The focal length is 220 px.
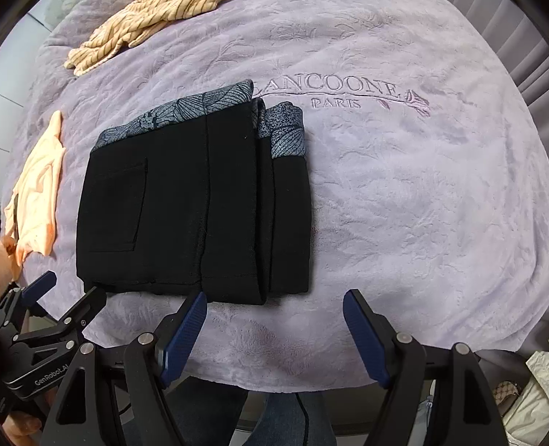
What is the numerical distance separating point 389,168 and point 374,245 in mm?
69

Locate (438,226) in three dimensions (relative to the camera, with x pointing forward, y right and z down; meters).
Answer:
(0.154, 0.141, 0.001)

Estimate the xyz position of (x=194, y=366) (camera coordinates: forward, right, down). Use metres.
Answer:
(0.176, -0.080, 0.140)

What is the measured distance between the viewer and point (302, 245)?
0.495 ft

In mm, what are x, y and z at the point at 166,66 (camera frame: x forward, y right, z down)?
(243, -160, -236)

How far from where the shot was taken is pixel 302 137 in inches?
6.32

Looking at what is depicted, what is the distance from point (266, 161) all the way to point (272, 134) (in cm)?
2.3

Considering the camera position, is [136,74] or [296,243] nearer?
[296,243]

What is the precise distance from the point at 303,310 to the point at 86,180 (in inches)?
10.20

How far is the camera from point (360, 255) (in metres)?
0.16

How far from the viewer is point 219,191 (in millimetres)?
150

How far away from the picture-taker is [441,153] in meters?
0.17

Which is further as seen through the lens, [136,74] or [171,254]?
[136,74]

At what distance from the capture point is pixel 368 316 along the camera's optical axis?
0.08 metres

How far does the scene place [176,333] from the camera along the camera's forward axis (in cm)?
7.4

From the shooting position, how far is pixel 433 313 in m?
0.14

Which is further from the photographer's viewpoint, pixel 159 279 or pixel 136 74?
pixel 136 74

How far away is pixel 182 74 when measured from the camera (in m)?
0.23

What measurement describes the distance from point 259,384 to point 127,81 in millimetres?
459

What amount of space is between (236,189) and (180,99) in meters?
0.11

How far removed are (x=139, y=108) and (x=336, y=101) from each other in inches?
10.19
